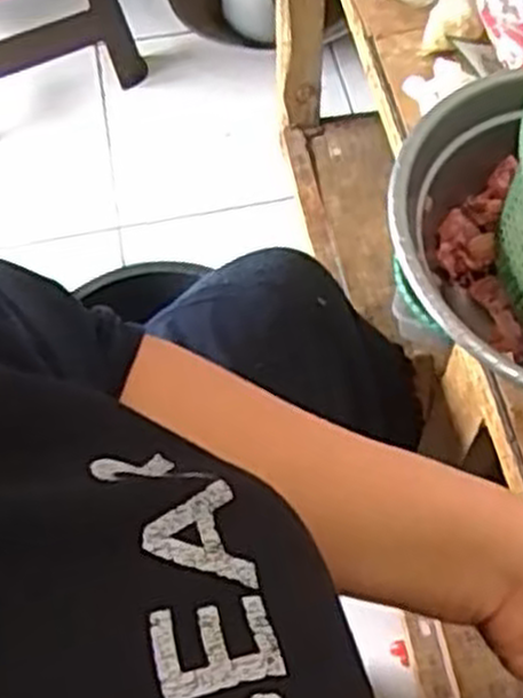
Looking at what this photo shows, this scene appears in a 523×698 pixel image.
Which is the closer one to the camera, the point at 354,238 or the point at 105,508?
the point at 105,508

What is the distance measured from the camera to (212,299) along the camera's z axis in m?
0.634

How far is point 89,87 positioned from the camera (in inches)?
59.26

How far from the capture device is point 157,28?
5.336ft

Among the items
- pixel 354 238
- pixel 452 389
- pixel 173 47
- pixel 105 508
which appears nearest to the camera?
pixel 105 508

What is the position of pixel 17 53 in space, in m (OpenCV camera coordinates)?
(-0.372, -0.455, 1.366)

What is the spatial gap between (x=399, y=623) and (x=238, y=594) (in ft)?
2.736

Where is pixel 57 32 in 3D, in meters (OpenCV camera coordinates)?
(-0.314, -0.490, 1.365)

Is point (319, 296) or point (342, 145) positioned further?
point (342, 145)

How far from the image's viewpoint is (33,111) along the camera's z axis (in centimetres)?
149.6

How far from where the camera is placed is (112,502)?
230 millimetres

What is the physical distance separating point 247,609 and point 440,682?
0.790m

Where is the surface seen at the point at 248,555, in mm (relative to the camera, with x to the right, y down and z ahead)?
(-3, 56, 253)

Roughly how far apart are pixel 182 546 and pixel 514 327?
0.342 meters

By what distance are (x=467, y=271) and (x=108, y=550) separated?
374 mm

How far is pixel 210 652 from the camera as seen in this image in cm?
23.2

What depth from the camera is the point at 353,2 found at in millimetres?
700

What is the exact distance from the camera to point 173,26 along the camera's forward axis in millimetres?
1625

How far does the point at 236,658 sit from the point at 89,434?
0.069 metres

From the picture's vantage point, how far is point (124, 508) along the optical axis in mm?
232

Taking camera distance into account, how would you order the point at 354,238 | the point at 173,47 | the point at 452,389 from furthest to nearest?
1. the point at 173,47
2. the point at 354,238
3. the point at 452,389

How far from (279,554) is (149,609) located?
0.164ft
